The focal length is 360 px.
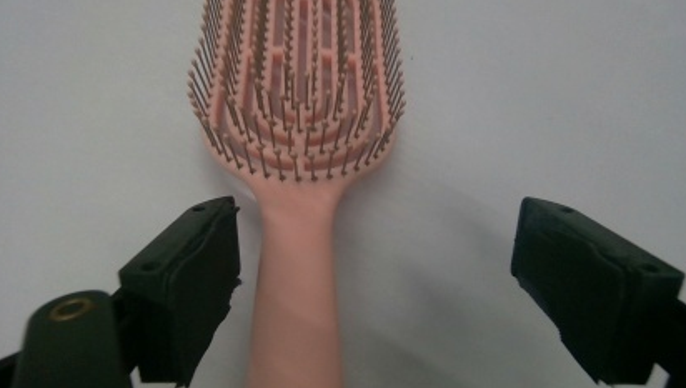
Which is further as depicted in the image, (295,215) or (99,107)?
(99,107)

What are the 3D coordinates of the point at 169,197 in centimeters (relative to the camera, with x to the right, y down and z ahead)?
(-6.1, 0.1, 12.6)

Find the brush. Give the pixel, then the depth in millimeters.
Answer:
(297, 119), 100 millimeters

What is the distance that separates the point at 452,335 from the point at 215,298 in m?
0.079

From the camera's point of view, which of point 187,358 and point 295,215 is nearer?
point 187,358

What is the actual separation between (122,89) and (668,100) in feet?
0.776

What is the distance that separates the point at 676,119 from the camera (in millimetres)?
161

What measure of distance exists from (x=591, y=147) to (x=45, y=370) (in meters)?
0.183

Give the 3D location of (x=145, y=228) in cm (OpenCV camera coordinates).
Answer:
(-6.6, 1.2, 12.1)

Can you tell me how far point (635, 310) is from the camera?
6.3 cm

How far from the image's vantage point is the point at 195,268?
70 millimetres

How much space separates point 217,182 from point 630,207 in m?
0.160

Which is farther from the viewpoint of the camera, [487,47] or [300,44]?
[487,47]

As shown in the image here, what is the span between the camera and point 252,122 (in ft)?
0.326

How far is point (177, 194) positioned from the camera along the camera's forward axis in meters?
0.127

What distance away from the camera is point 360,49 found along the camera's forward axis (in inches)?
4.54

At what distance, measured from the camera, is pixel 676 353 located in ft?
0.202

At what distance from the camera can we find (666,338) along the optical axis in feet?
0.207
